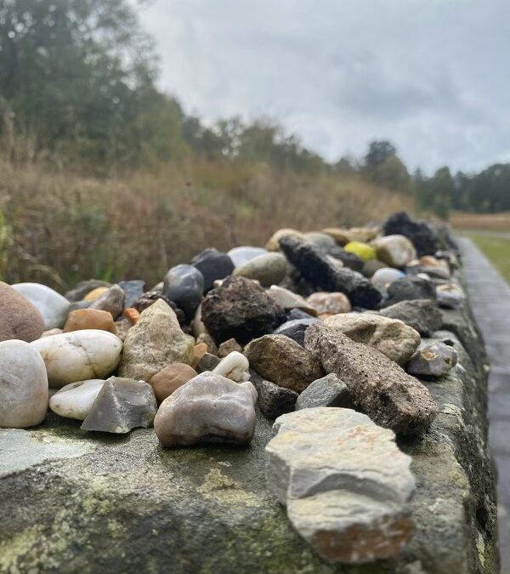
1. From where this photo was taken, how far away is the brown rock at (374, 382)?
46.1 centimeters
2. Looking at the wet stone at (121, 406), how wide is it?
4.7 centimeters
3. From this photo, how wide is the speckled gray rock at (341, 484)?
8.4 centimeters
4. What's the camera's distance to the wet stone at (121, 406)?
47.6 centimeters
